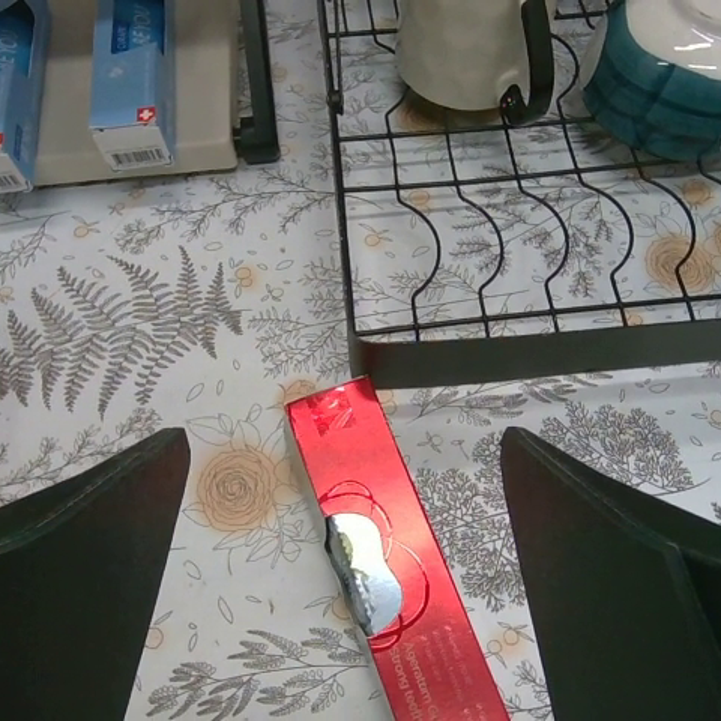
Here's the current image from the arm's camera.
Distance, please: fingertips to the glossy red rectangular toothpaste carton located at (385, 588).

It's 10.8 centimeters.

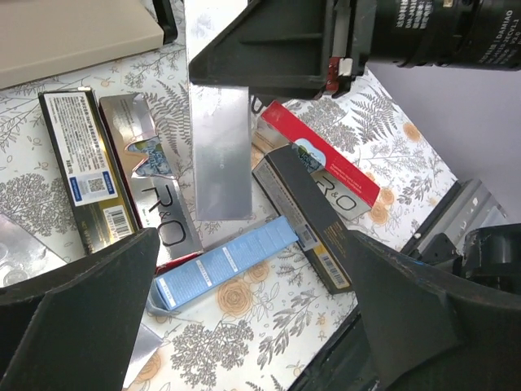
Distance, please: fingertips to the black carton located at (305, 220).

It's 22.6 centimeters.

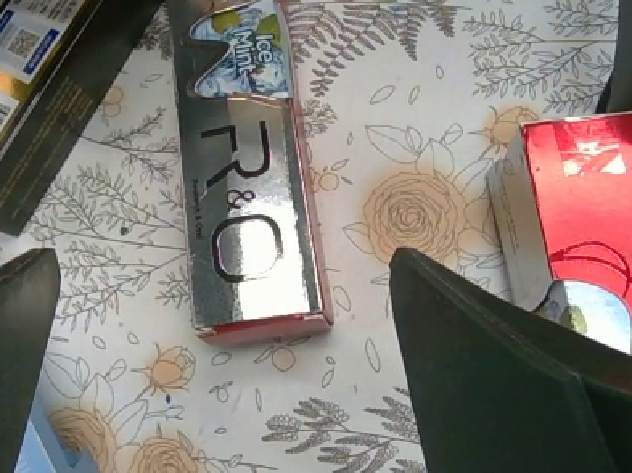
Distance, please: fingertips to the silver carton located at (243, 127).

It's 10.2 centimeters.

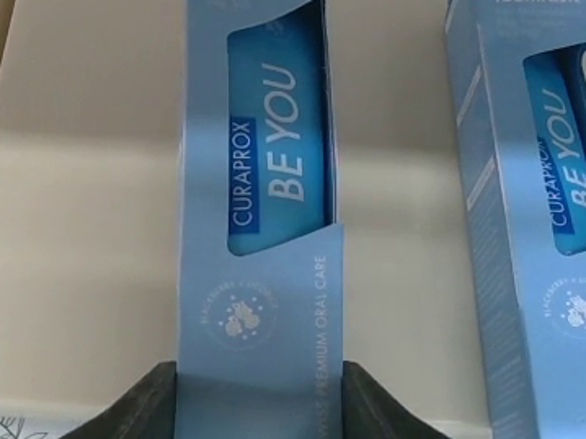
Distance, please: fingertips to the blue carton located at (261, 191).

It's 4.3 centimeters.

